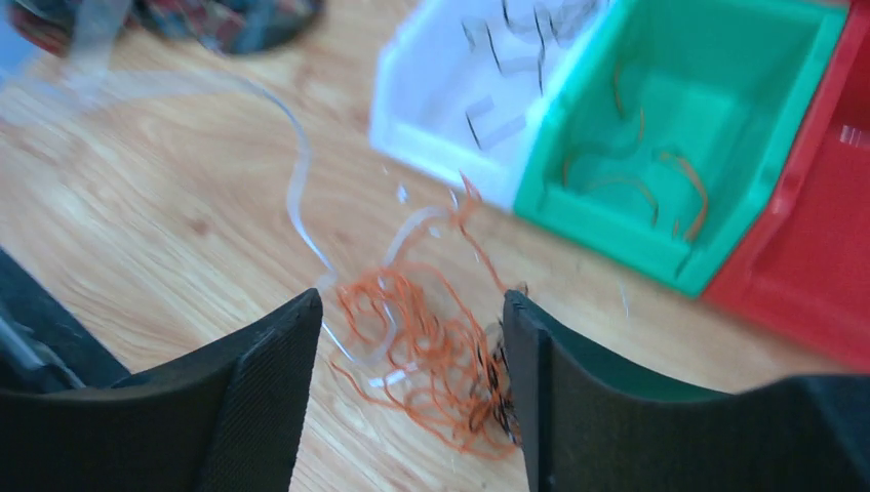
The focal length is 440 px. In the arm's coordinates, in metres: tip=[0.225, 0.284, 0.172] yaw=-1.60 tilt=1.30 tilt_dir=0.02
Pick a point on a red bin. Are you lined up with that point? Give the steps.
Red bin: pixel (814, 255)
Going straight down, the gripper lands at: (461, 370)
Offset right in the picture ≈ 0.226 m
Offset up in the picture ≈ 0.064 m
Picture right, in the arm's axes = (cos(yaw), sin(yaw)) = (cos(-1.60), sin(-1.60)) = (-0.029, -1.000)
Picture up, in the arm's axes = (-sin(yaw), cos(yaw)) = (1.000, -0.029)
Move = offset right · picture right + offset up · picture up = 0.226 · (-0.029, -1.000) + 0.064 · (1.000, -0.029) = (0.057, -0.228) m
Target = tip + move = (0.225, 0.284) + (0.057, -0.228) = (0.282, 0.056) m
Distance to move = √(0.057² + (-0.228)²) = 0.235 m
Lined up (within 0.02 m)? 0.235 ≥ 0.02, so no
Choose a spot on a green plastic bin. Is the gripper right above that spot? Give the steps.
Green plastic bin: pixel (714, 64)
Going straight down, the gripper lands at: (461, 370)
Offset right in the picture ≈ 0.190 m
Offset up in the picture ≈ 0.201 m
Picture right, in the arm's axes = (cos(yaw), sin(yaw)) = (cos(-1.60), sin(-1.60)) = (-0.029, -1.000)
Picture up, in the arm's axes = (-sin(yaw), cos(yaw)) = (1.000, -0.029)
Move = offset right · picture right + offset up · picture up = 0.190 · (-0.029, -1.000) + 0.201 · (1.000, -0.029) = (0.195, -0.196) m
Target = tip + move = (0.225, 0.284) + (0.195, -0.196) = (0.420, 0.088) m
Distance to move = √(0.195² + (-0.196)²) = 0.276 m
Lined up (within 0.02 m)? 0.276 ≥ 0.02, so no
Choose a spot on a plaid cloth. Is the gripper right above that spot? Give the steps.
Plaid cloth: pixel (240, 26)
Going straight down, the gripper lands at: (461, 370)
Offset right in the picture ≈ -0.204 m
Offset up in the picture ≈ 0.325 m
Picture right, in the arm's axes = (cos(yaw), sin(yaw)) = (cos(-1.60), sin(-1.60)) = (-0.029, -1.000)
Picture up, in the arm's axes = (-sin(yaw), cos(yaw)) = (1.000, -0.029)
Move = offset right · picture right + offset up · picture up = -0.204 · (-0.029, -1.000) + 0.325 · (1.000, -0.029) = (0.331, 0.195) m
Target = tip + move = (0.225, 0.284) + (0.331, 0.195) = (0.556, 0.479) m
Distance to move = √(0.331² + 0.195²) = 0.384 m
Lined up (within 0.02 m)? 0.384 ≥ 0.02, so no
